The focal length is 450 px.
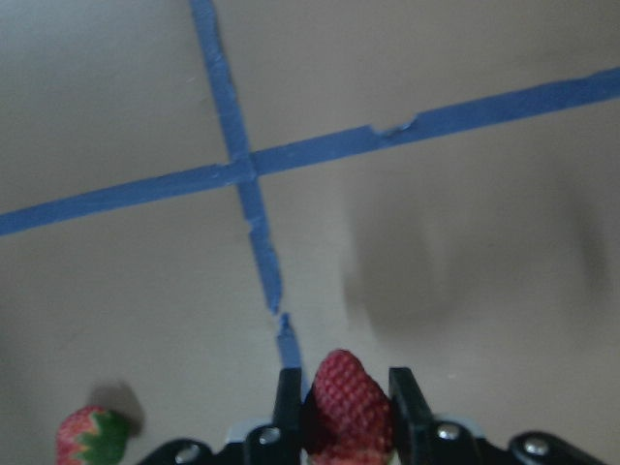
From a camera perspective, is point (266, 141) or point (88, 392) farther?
point (88, 392)

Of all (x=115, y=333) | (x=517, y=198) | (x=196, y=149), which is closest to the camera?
(x=517, y=198)

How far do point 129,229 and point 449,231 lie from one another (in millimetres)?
137

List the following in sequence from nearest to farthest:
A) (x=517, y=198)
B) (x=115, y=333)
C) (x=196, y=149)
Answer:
(x=517, y=198)
(x=196, y=149)
(x=115, y=333)

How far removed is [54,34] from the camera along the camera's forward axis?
190 mm

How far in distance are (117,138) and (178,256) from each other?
0.187 feet

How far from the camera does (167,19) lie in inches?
6.99

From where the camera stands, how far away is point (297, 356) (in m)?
0.195

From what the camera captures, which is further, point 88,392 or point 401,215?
point 88,392

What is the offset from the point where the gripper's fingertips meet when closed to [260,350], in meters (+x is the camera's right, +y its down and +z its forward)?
(-0.035, -0.007, 0.038)

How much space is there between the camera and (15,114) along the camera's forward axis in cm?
20.3

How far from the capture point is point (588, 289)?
163mm

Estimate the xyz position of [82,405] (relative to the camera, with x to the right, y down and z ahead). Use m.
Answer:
(-0.117, 0.088, 0.230)

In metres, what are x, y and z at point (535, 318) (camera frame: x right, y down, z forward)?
(0.084, 0.032, 0.170)

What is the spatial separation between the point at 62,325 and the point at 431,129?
195 mm

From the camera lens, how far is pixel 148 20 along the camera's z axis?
0.179m

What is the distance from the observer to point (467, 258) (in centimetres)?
17.1

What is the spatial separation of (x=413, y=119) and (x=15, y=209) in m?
0.187

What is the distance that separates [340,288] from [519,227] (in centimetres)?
7.2

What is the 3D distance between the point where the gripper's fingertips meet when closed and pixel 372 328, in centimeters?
3.4

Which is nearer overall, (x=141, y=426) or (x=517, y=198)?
(x=517, y=198)

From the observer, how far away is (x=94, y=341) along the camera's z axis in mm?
219

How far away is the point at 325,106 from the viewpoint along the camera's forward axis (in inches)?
6.71

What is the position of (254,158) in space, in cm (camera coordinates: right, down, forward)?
(-2.3, -3.1, 18.1)

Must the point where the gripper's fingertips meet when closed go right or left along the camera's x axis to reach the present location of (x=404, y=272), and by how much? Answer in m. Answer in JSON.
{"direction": "right", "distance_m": 0.024}

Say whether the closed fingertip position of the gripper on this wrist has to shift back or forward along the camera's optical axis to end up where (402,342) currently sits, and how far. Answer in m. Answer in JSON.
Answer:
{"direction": "forward", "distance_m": 0.023}

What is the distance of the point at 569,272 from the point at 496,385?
0.052 meters
